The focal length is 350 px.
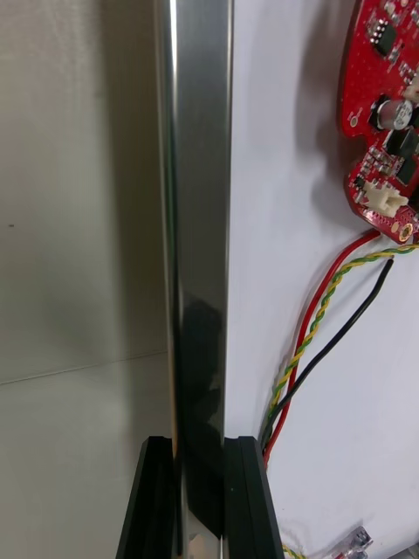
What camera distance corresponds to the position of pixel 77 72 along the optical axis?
79 millimetres

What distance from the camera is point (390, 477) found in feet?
0.63

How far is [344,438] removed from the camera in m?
0.16

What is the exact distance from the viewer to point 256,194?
106 mm

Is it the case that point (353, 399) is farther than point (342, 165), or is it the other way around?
point (353, 399)

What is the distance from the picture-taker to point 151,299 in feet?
0.34

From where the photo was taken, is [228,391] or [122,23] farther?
[228,391]

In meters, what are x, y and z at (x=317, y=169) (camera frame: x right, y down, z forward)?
(0.037, -0.035, 0.111)

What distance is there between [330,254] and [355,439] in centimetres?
10.2

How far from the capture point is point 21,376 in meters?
0.10

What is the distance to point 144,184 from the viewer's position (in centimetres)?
9.3

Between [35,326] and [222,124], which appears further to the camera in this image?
[35,326]

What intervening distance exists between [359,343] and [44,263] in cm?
12.4

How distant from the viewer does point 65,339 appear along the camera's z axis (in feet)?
0.33

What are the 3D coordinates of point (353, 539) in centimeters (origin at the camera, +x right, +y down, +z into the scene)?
(9.0, 15.5, 20.2)

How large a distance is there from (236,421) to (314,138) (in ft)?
0.35

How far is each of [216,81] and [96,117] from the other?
37 millimetres

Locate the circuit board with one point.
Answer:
(383,104)

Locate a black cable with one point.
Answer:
(342, 334)
